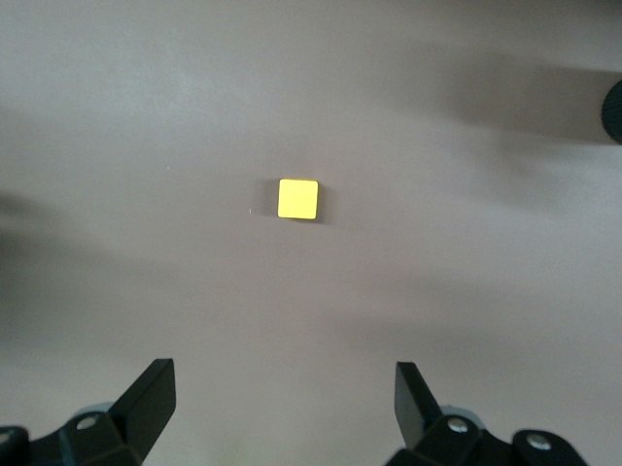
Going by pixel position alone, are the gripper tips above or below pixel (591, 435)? The gripper tips appear above pixel (591, 435) in the picture.
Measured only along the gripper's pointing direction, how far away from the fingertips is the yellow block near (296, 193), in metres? Roughly 0.339 m ahead of the tips.
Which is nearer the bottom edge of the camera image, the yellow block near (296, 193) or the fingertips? The fingertips are closer to the bottom edge than the yellow block near (296, 193).
